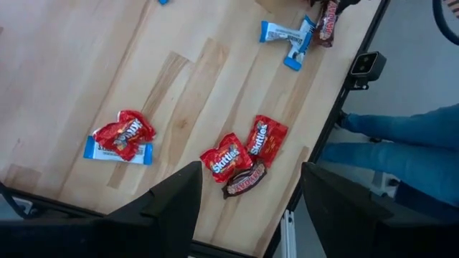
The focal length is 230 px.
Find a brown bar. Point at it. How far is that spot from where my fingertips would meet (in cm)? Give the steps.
Where the fingertips would meet: at (253, 171), depth ≈ 11.0 cm
Brown bar: at (244, 183), depth ≈ 39.3 cm
Ahead = object depth - fingertip depth = 39.3 - 11.0 = 28.3 cm
Right of the fingertips ≈ 1.1 cm
Down from the fingertips ≈ 7.0 cm
Distance = √(ahead² + right² + down²) = √(28.3² + 1.1² + 7.0²) = 29.2 cm
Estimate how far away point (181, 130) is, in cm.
38.3
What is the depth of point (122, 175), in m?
0.367
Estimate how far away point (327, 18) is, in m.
0.405
